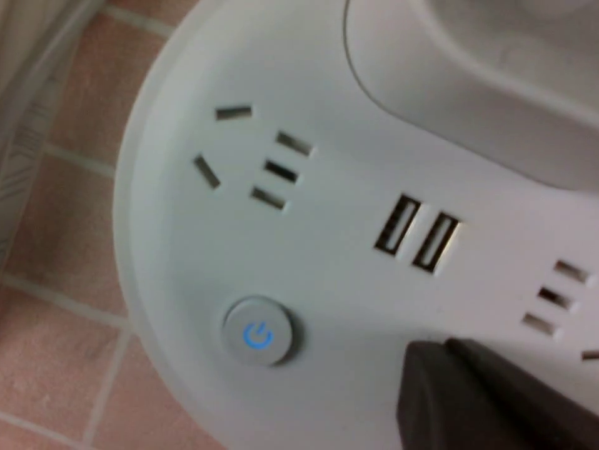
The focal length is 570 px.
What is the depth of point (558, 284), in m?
0.118
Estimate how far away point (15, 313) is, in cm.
16.2
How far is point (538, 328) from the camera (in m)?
0.120
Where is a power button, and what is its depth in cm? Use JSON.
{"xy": [256, 329], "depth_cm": 12.3}
